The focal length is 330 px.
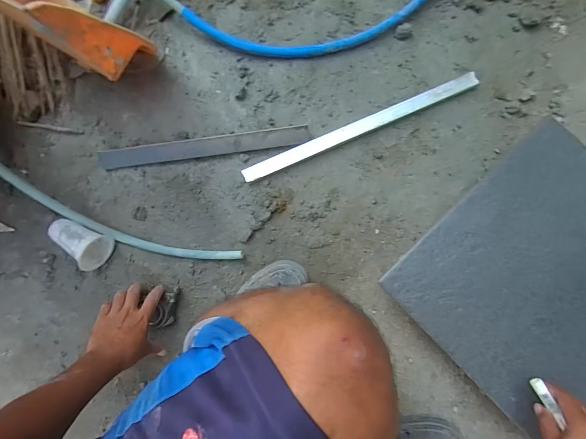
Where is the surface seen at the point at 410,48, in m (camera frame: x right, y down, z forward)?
(0.244, -0.354, 0.681)

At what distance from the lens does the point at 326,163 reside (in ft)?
2.13

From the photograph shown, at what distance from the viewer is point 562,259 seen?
0.52 metres

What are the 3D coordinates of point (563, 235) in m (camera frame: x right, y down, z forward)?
(0.428, 0.025, 0.520)

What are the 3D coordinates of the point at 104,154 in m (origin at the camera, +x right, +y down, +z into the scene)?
(-0.364, -0.126, 0.636)

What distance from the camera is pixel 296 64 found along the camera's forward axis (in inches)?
25.71

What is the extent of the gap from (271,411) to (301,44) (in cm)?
66.4

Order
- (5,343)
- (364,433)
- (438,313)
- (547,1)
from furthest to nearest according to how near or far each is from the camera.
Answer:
(547,1) > (5,343) > (438,313) > (364,433)

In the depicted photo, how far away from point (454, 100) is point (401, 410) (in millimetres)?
596

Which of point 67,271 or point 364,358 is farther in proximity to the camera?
point 67,271

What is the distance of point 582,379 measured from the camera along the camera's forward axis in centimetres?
50.6

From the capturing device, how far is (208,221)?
2.101ft

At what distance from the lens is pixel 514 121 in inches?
25.95

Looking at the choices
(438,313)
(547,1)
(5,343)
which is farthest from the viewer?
(547,1)

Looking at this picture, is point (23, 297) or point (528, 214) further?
point (23, 297)

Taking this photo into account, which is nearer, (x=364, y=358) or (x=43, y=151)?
(x=364, y=358)

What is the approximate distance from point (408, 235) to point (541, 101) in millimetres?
387

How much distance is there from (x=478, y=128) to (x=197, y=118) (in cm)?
56.5

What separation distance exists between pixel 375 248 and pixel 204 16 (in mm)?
574

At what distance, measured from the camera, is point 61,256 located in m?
0.63

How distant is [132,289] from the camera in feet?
1.86

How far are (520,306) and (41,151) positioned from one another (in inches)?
35.65

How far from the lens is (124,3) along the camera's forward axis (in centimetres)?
63.2
